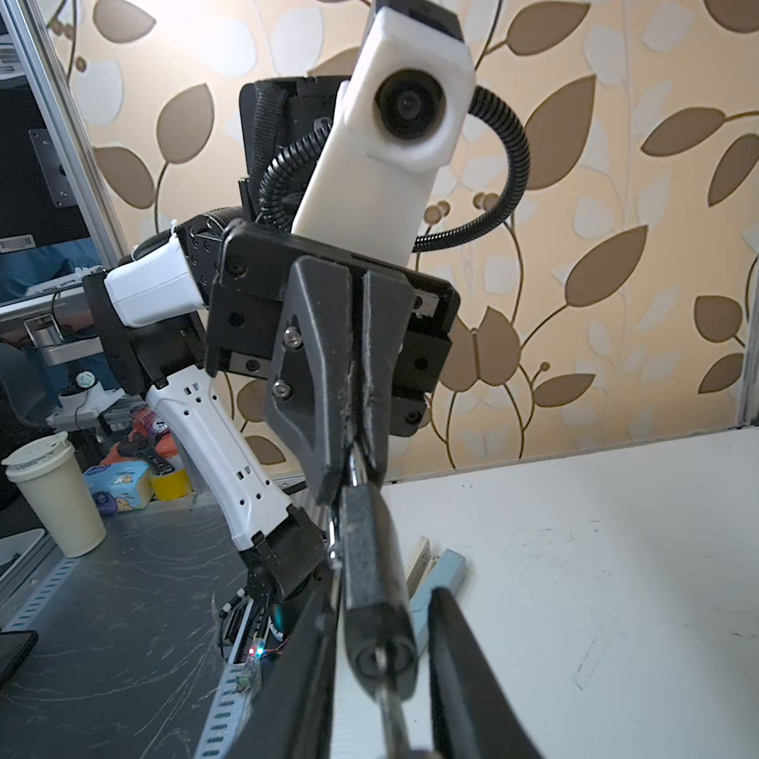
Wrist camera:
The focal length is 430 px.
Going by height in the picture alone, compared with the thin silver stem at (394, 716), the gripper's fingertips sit higher.
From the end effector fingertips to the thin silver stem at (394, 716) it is 0.9 in.
